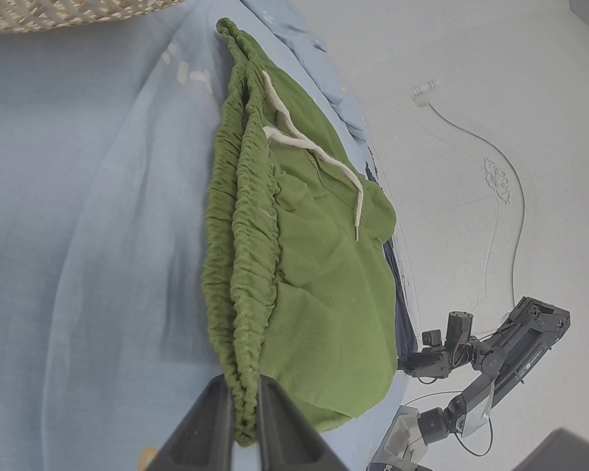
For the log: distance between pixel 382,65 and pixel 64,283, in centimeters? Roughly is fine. 211 centimeters
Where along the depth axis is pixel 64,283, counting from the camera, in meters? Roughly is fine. 0.05 meters
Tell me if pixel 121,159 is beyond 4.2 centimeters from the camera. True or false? True
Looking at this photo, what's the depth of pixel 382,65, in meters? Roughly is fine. 1.52 meters
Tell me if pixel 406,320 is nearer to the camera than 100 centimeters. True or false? True
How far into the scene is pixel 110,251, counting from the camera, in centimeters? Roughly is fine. 7 centimeters
